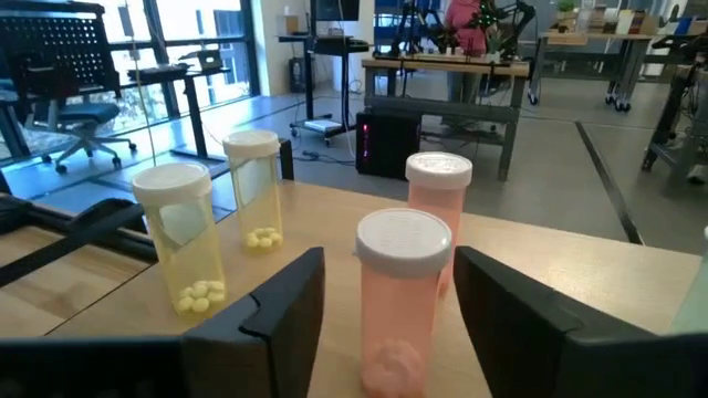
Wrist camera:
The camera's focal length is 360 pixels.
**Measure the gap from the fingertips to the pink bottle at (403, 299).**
0.6 inches

